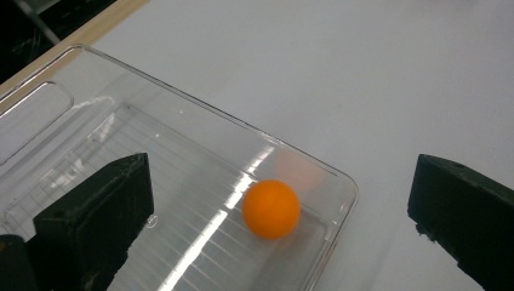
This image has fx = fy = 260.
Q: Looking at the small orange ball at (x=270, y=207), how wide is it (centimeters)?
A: 4.1 centimeters.
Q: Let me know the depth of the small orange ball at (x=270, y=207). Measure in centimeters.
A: 17.1 centimeters.
